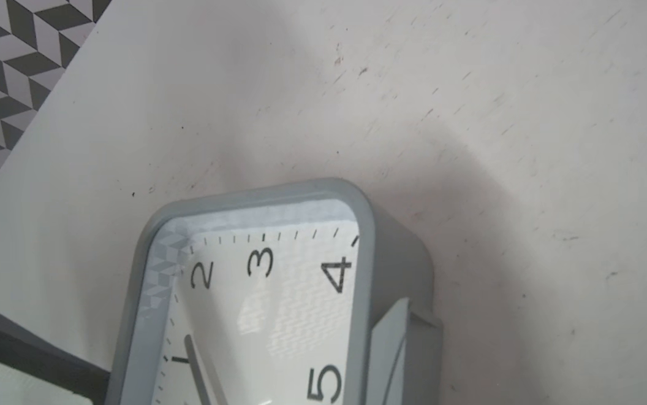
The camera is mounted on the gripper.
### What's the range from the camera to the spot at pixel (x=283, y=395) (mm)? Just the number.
109

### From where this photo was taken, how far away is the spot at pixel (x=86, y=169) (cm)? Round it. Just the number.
30

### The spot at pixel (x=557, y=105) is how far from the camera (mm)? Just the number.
138

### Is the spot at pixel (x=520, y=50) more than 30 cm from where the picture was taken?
no

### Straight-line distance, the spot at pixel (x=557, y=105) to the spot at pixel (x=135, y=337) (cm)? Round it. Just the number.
16

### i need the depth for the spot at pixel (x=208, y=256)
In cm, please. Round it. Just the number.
14

